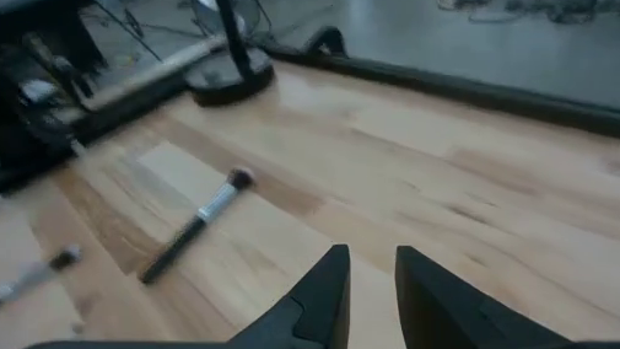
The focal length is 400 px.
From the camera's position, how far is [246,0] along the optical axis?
3.363 metres

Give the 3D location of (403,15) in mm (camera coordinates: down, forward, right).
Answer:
(-1226, 3078, 724)

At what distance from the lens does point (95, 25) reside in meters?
4.366

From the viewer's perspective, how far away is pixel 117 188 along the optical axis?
0.460 m

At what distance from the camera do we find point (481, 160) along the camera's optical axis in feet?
1.143

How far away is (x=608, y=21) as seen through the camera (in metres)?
2.251

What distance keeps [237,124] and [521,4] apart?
292.3 centimetres

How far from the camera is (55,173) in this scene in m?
0.525

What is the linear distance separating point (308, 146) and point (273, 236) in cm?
12.9

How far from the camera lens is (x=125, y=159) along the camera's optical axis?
1.677ft

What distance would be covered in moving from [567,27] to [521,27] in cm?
26.1

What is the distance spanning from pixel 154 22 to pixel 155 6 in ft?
1.569

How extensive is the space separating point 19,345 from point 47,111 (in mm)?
320

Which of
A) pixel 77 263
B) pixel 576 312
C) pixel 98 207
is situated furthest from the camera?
pixel 98 207

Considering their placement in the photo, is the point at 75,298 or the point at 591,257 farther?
the point at 75,298

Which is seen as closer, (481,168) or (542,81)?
(481,168)

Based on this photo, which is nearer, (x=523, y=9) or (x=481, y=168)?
(x=481, y=168)

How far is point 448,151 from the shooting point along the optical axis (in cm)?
36.9

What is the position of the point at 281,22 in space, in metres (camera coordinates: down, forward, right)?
(-1.339, 3.595, -0.243)

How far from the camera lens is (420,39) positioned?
8.697 ft

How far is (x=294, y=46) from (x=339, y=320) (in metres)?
0.598

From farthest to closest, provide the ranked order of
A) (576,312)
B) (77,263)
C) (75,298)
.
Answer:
1. (77,263)
2. (75,298)
3. (576,312)

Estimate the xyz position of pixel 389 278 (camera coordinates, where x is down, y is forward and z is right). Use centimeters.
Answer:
(7.3, 27.7, 5.7)
